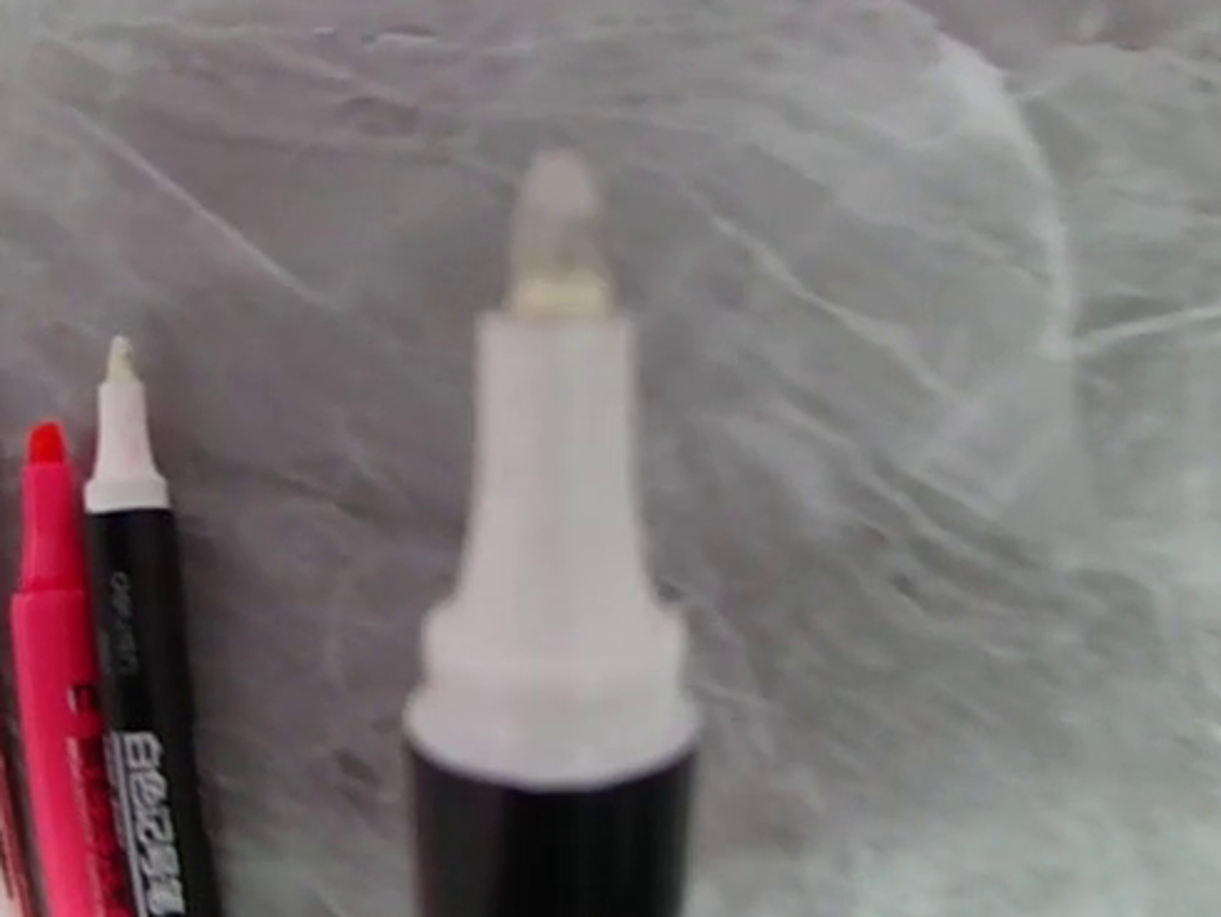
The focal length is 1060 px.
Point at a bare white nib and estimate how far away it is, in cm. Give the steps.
Position in the image: (564, 280)
Endpoints: (512, 234), (596, 234)
Apparent size = 596 − 512 = 84 px
Physical size ≈ 1.2 cm
Distance = focal length × physical size ÷ apparent size = 1060 × 1.2 ÷ 84 = 15.1 cm
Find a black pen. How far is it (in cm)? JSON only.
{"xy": [133, 534], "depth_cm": 13.9}
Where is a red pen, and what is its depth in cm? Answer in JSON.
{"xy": [71, 806], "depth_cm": 13.9}
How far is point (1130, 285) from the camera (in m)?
0.14
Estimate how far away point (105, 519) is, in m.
0.14
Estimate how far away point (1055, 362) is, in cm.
13.9
